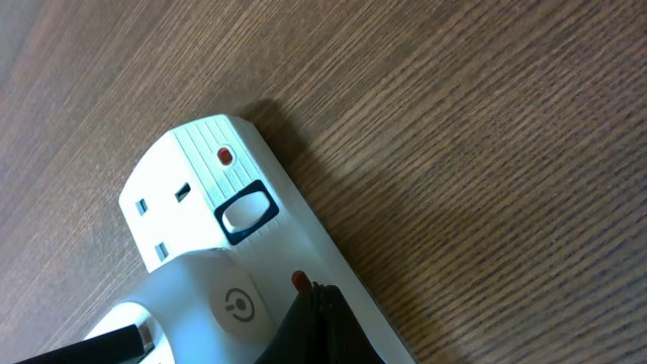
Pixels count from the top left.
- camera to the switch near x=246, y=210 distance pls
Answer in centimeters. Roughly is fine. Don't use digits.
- Eleven centimetres.
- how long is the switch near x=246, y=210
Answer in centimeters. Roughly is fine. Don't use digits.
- Two centimetres.
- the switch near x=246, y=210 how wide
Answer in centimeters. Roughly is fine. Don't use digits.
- One centimetre.
